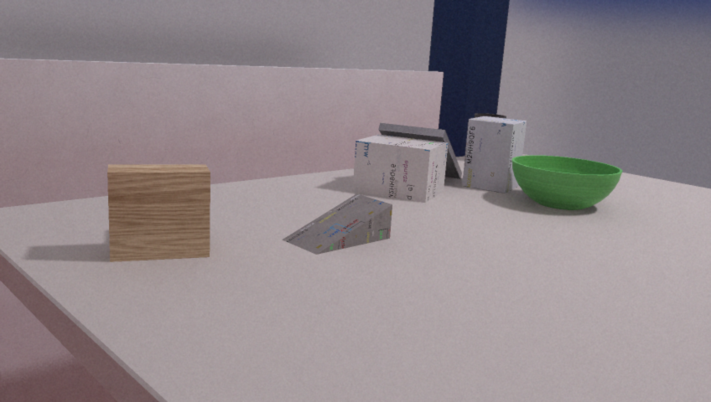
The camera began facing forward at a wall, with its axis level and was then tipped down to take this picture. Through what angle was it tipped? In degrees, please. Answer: 14 degrees
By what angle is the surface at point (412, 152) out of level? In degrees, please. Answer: 89 degrees
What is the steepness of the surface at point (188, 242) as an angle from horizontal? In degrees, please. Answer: 90 degrees
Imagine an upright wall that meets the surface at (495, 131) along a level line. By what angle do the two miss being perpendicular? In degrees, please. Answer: 90 degrees
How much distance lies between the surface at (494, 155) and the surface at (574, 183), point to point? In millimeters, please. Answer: 145 mm
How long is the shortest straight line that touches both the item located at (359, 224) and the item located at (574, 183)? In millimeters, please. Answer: 245 mm
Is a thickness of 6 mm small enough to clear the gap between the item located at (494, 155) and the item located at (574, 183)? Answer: yes
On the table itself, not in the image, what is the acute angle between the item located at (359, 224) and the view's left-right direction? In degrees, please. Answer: 43 degrees
